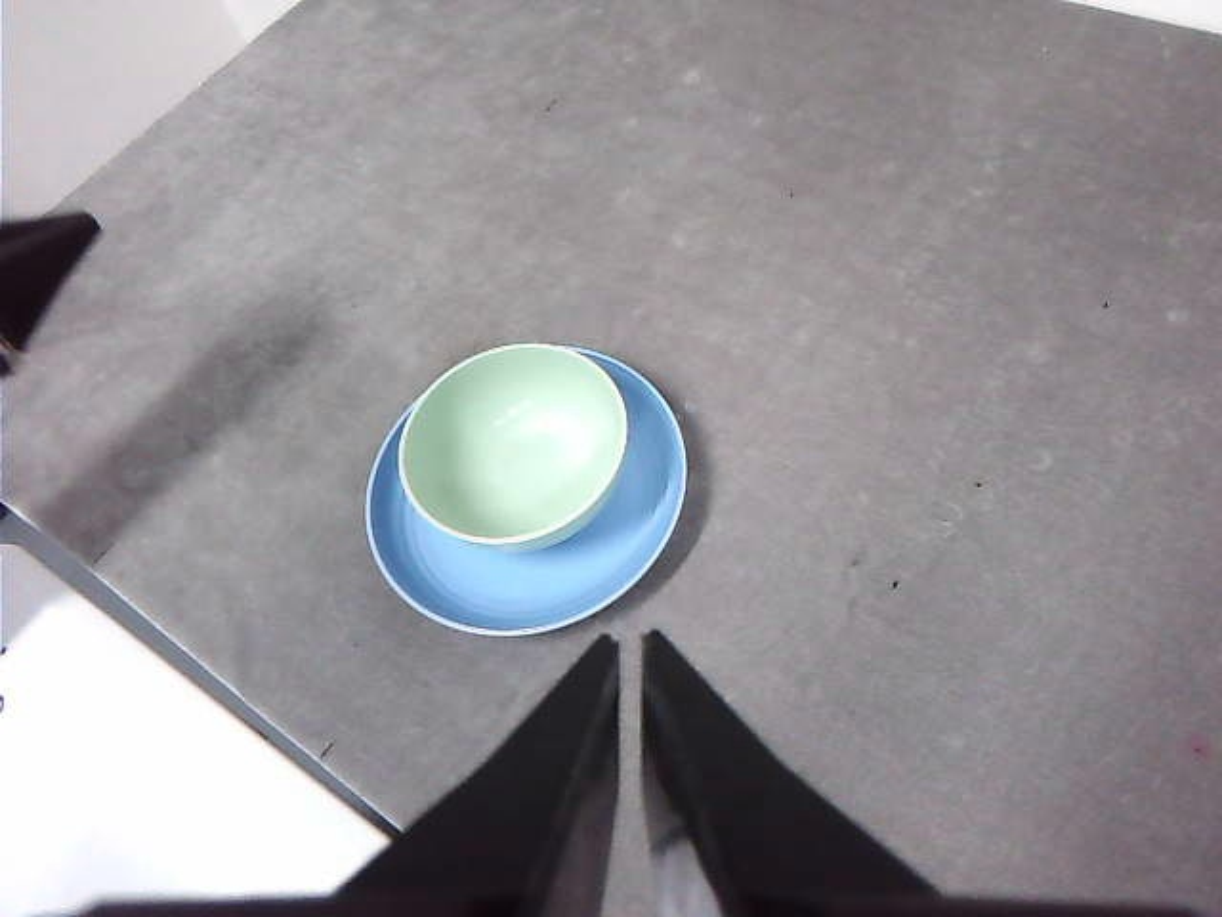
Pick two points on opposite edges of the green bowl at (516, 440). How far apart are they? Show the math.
Physical span: about 12.8 cm
Opposite edges: (466, 539), (562, 348)
Apparent span = sqrt((562 - 466)^2 + (539 - 348)^2) = 214 px
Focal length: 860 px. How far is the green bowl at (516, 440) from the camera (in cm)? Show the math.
Depth = focal length * physical span / apparent span = 860 * 12.8 / 214 = 51.4 cm
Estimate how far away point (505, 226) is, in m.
0.658
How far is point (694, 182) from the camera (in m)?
0.649
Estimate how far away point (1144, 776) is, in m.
0.416
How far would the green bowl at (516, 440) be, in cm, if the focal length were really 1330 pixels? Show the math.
Depth = focal length * physical span / apparent span = 1330 * 12.8 / 214 = 79.6 cm
